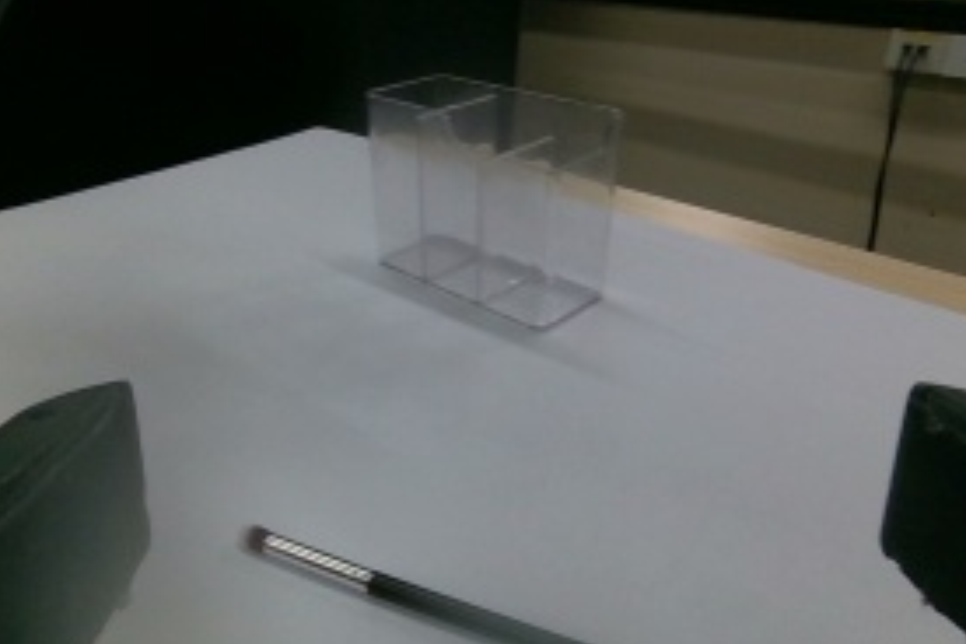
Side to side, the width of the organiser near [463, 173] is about 12.9 cm.
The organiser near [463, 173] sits 37.5 cm from the camera.
